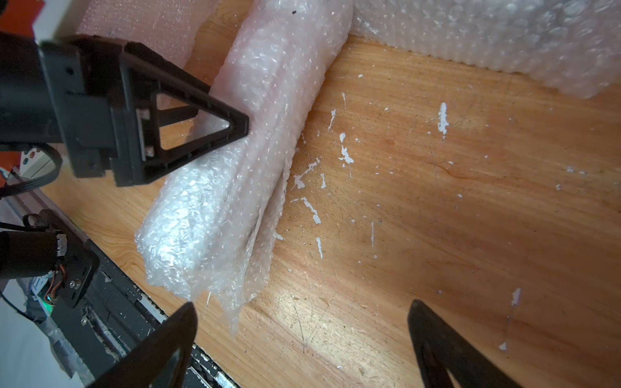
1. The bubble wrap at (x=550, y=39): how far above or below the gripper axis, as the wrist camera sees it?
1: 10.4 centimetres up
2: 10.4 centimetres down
1
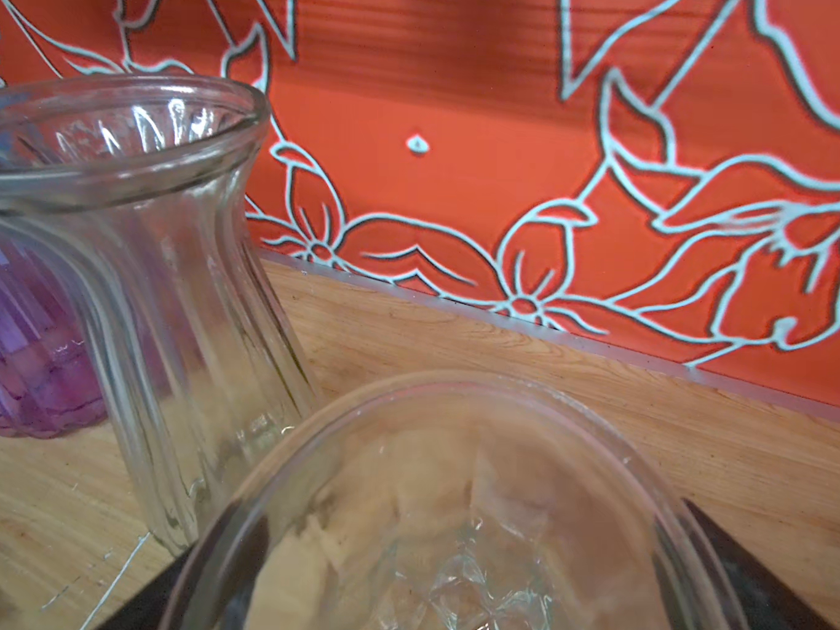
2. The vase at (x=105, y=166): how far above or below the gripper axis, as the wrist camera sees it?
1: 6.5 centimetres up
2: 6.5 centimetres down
1
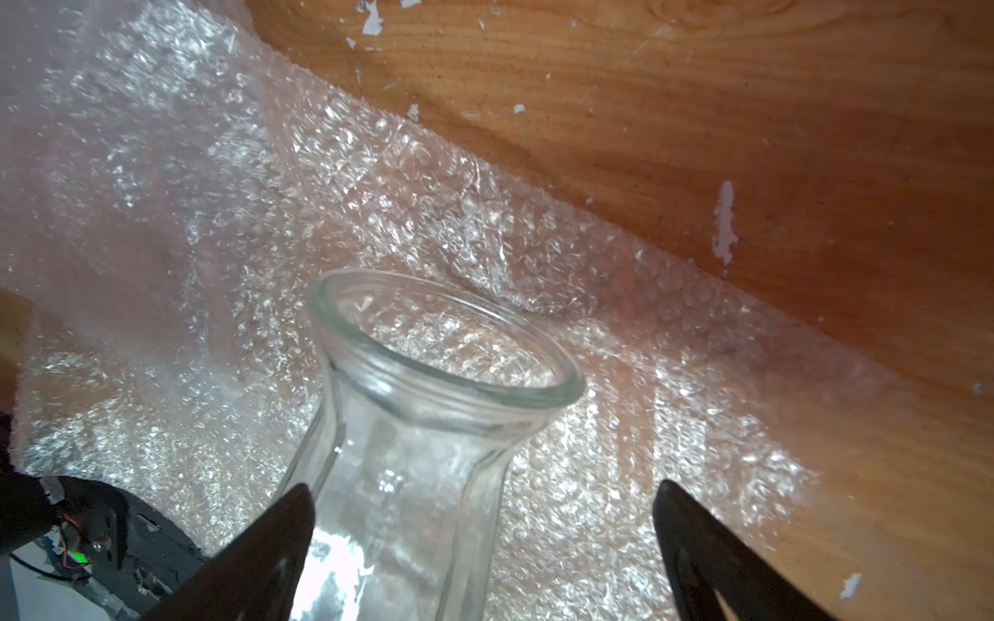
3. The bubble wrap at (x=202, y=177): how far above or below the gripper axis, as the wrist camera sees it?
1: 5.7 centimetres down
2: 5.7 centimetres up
2
